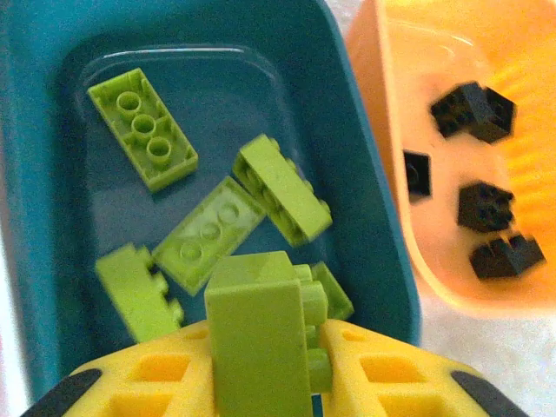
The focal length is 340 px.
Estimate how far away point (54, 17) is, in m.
0.17
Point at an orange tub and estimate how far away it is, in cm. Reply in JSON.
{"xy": [412, 48], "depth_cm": 28.3}
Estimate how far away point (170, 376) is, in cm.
7.3
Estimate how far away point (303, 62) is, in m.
0.22
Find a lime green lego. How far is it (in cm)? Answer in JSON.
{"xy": [134, 112], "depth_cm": 19.1}
